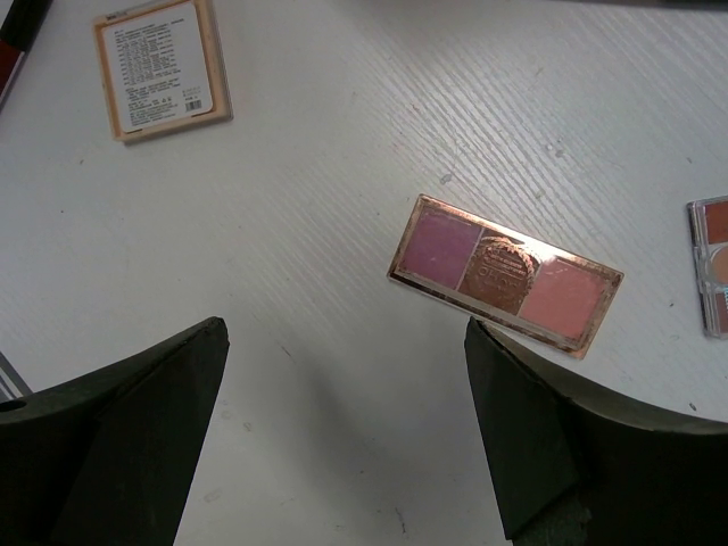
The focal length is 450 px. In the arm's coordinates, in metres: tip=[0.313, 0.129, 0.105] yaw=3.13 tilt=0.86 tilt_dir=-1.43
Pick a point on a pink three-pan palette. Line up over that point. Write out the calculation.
Pink three-pan palette: at (547, 292)
Where the gripper would land: (383, 302)
Gap right in the picture ~ 0.083 m
Gap up in the picture ~ 0.007 m
Picture right, in the arm's axes = (cos(yaw), sin(yaw)) = (cos(3.13), sin(3.13)) = (-1.000, 0.012)
Picture up, in the arm's axes = (-sin(yaw), cos(yaw)) = (-0.012, -1.000)
Move = gap right * picture right + gap up * picture up = 0.083 * (-1.000, 0.012) + 0.007 * (-0.012, -1.000) = (-0.083, -0.006) m
Goal = tip + move = (0.313, 0.129) + (-0.083, -0.006) = (0.230, 0.123) m
Length of the move = sqrt((-0.083)**2 + (-0.006)**2) = 0.083 m
Lined up to begin with (within 0.02 m)? 0.083 >= 0.02, so no
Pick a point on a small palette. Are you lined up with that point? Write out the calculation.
Small palette: at (709, 213)
Where the gripper would land: (383, 302)
Gap right in the picture ~ 0.153 m
Gap up in the picture ~ 0.046 m
Picture right, in the arm's axes = (cos(yaw), sin(yaw)) = (cos(3.13), sin(3.13)) = (-1.000, 0.012)
Picture up, in the arm's axes = (-sin(yaw), cos(yaw)) = (-0.012, -1.000)
Move = gap right * picture right + gap up * picture up = 0.153 * (-1.000, 0.012) + 0.046 * (-0.012, -1.000) = (-0.154, -0.044) m
Goal = tip + move = (0.313, 0.129) + (-0.154, -0.044) = (0.159, 0.085) m
Length of the move = sqrt((-0.154)**2 + (-0.044)**2) = 0.160 m
Lined up (within 0.02 m)? 0.160 >= 0.02, so no
